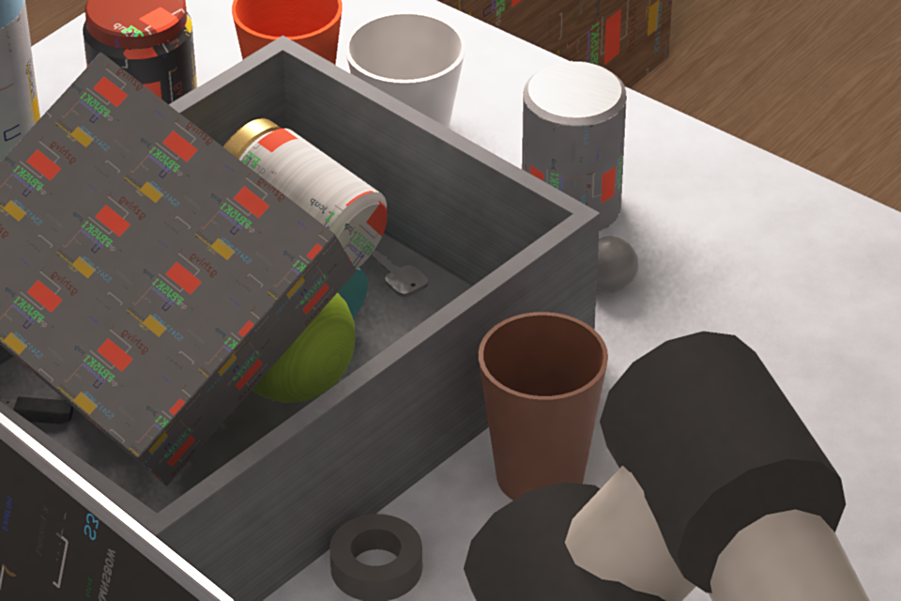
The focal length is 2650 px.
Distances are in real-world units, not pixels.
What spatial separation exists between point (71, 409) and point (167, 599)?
0.369m

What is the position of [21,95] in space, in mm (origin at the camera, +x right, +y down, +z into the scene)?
(-310, -148, 1910)

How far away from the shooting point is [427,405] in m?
1.707

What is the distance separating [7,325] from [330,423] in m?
0.210

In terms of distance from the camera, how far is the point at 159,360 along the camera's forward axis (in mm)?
1613

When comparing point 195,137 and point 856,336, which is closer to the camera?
point 195,137

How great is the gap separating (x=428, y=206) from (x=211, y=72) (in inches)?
11.58

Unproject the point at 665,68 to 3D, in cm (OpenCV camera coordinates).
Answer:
(29.4, -31.7, 360.7)

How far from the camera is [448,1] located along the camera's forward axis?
310.2cm

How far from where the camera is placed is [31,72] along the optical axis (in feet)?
6.295

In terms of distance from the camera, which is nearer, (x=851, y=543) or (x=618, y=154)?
(x=851, y=543)

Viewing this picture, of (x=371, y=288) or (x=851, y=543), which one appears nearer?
(x=851, y=543)

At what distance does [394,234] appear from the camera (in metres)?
1.920

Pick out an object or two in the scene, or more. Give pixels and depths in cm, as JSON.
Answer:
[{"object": "can", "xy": [576, 133], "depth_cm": 186.1}]

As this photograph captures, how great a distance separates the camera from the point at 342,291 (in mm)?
1814

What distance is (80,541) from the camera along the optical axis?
1.481 m

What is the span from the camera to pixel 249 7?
2.006 m

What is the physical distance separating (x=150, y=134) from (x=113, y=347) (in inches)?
5.61
